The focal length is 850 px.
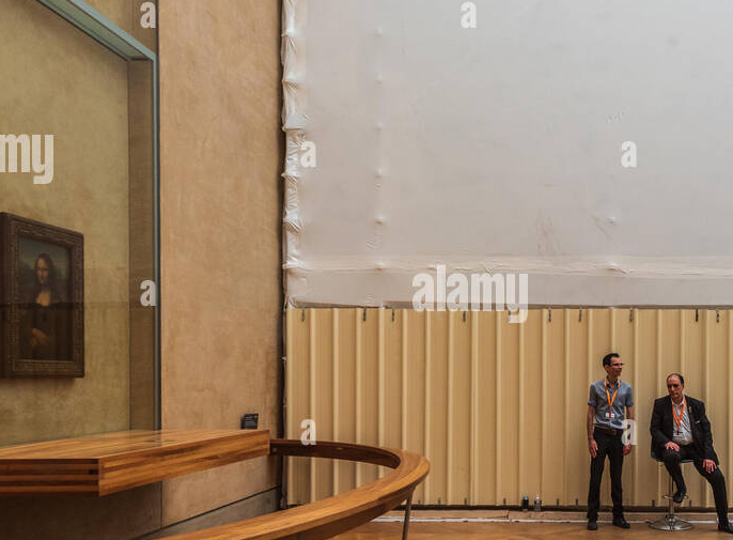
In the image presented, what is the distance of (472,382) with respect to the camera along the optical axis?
8520 mm

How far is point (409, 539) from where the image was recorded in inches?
289

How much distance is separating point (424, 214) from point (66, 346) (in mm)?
4319

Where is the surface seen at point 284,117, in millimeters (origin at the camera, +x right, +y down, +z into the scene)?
(-822, -1576, 9194)

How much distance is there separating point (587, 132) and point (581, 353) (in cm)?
226

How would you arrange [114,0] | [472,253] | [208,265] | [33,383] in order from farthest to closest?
1. [472,253]
2. [208,265]
3. [114,0]
4. [33,383]

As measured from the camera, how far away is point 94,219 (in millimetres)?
5806

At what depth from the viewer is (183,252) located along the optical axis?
696cm

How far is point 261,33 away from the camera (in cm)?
881

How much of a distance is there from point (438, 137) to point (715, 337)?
3480 millimetres

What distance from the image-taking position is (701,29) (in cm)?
851

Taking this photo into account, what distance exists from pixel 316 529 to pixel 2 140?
2771 mm

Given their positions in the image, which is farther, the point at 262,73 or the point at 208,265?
the point at 262,73

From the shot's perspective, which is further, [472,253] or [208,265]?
[472,253]

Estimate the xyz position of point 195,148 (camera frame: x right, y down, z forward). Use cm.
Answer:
(-137, -98, 726)

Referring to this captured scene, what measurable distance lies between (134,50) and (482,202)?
12.4 feet

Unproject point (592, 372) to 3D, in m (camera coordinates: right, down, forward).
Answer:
(2.29, 1.03, 8.34)

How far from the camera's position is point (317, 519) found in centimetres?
382

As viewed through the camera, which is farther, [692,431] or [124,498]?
[692,431]

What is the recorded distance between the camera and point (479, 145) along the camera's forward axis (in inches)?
346

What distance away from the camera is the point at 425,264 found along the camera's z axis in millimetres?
8778

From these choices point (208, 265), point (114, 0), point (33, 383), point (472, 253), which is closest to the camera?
point (33, 383)

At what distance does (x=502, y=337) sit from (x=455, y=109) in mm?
2396
